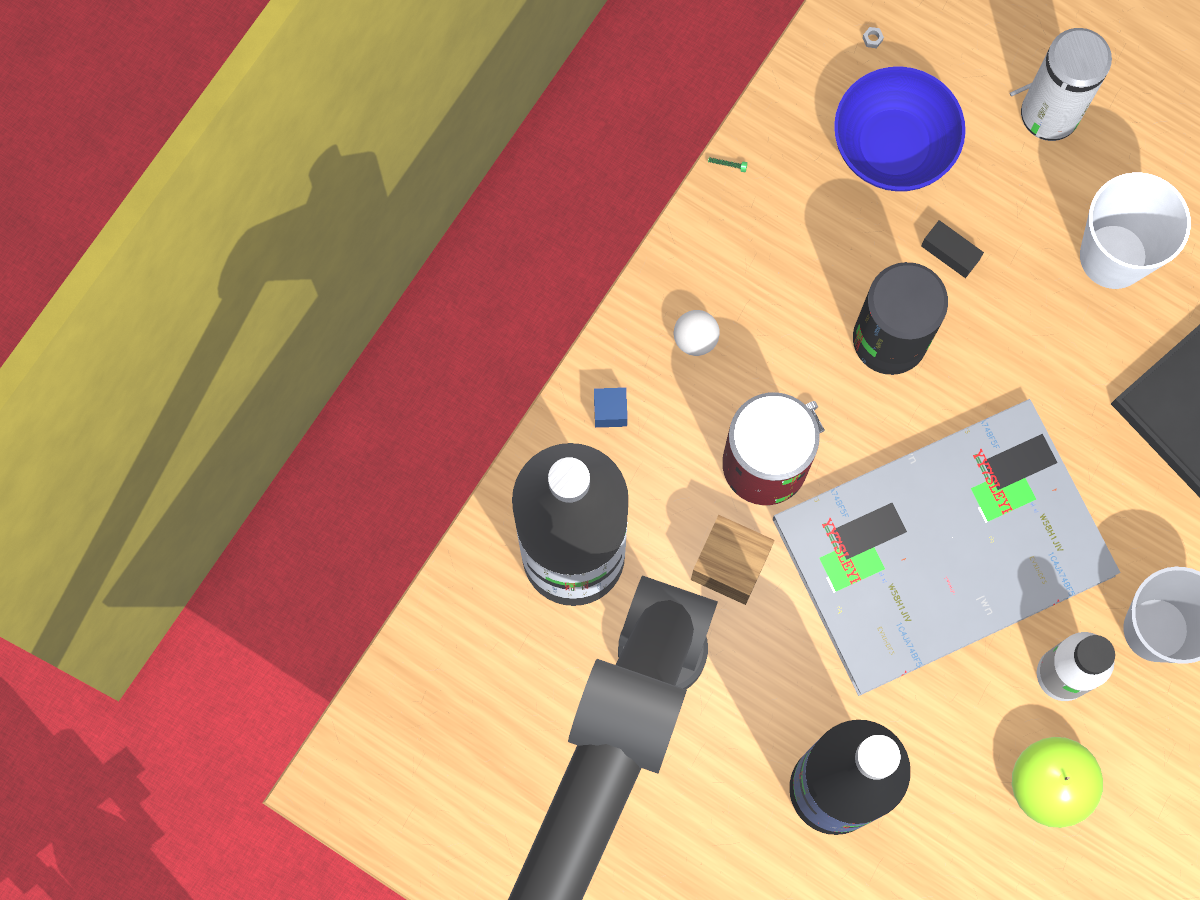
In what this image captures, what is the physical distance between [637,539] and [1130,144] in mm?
569

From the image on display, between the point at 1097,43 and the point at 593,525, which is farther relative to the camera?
the point at 1097,43

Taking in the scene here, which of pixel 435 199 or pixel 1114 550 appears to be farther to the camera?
pixel 435 199

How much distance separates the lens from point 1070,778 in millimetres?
1794

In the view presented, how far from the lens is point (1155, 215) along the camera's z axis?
192.1 cm

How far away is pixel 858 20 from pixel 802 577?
514mm

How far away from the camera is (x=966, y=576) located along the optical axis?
1.881 m

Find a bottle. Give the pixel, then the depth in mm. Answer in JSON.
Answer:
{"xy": [571, 522], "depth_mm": 1637}

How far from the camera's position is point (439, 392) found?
261.6cm

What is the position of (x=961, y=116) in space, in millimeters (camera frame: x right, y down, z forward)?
(317, -292, 1952)

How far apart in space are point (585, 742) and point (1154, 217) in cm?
79.8

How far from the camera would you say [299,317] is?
2.313 meters

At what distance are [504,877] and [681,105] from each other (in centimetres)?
116.5

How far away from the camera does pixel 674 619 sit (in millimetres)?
1644

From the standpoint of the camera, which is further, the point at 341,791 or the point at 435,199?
the point at 435,199

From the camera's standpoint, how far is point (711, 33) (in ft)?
8.919

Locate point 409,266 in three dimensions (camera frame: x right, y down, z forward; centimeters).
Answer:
(-22.2, -21.4, 259.9)

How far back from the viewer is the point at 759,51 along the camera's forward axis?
2.713 meters
